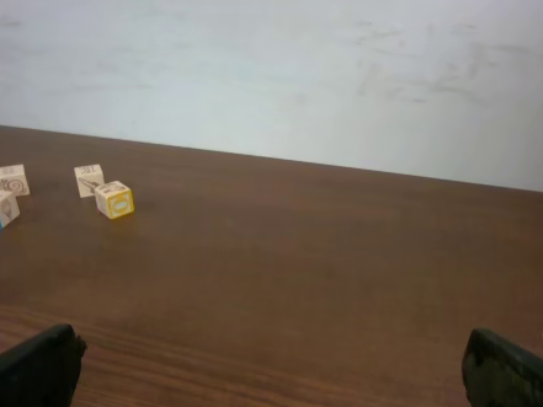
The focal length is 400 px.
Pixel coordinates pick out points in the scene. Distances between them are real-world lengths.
Point (x=86, y=365) and point (x=366, y=268) sit about 262 millimetres from each other.
Point (x=390, y=367) and point (x=138, y=20) sit about 551 millimetres from each other.
Point (x=537, y=397) and point (x=99, y=106) sit about 694 millimetres from each other.
